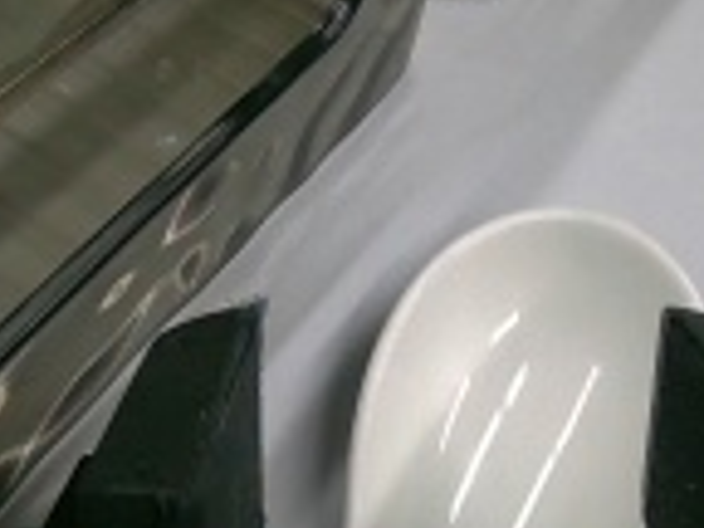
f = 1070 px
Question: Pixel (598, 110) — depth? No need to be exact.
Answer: Approx. 7 inches.

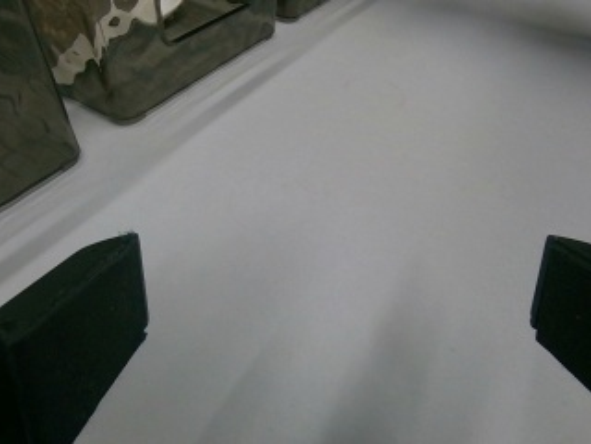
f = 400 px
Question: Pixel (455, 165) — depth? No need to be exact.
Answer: Approx. 9 inches.

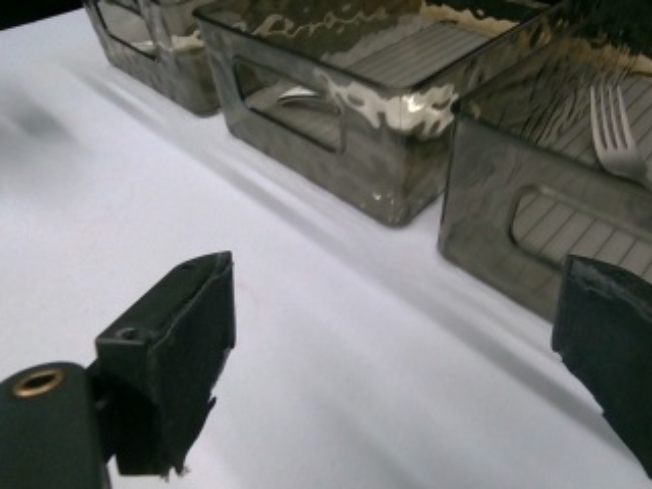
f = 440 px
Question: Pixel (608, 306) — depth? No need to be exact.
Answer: Approx. 3 inches.

